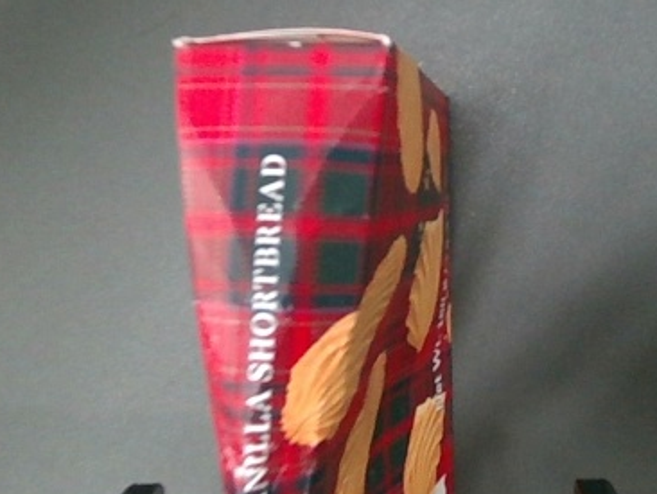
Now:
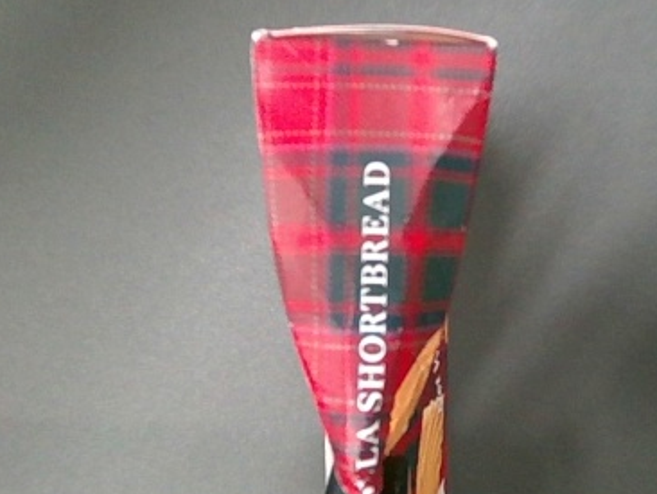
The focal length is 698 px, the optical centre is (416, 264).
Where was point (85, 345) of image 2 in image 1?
[64, 329]
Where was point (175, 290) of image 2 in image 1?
[159, 271]
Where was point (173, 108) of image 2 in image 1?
[158, 77]
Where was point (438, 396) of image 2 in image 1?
[438, 387]
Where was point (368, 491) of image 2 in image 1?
moved
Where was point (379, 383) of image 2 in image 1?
moved
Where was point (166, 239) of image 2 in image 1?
[150, 217]
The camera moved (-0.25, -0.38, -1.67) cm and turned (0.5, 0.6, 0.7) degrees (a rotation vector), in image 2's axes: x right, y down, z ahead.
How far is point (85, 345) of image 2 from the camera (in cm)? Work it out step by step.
Same point in image 1: (64, 329)
Lens distortion: small
With the camera's turn undone = (64, 329) rotated by (-0.5, -0.6, -0.7) degrees = (55, 340)
Parallax in x = 55 − 85 = -30 px
Pixels from centre = 55 − 416 = -361 px
Depth = (focal length × move right − pixels from centre × move ahead) / parallax = (698 × (-0.25) − (-361) × (-1.67)) / (-30) = (-174.5 − 602.87) / (-30) = -777.37 / (-30) = 25.9 cm
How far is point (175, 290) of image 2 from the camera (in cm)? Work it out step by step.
Same point in image 1: (159, 271)
Lens distortion: small
With the camera's turn undone = (159, 271) rotated by (-0.5, -0.6, -0.7) degrees = (151, 280)
Parallax in x = 151 − 175 = -24 px
Pixels from centre = 151 − 416 = -265 px
Depth = (focal length × move right − pixels from centre × move ahead) / parallax = (698 × (-0.25) − (-265) × (-1.67)) / (-24) = (-174.5 − 442.55) / (-24) = -617.05 / (-24) = 25.7 cm
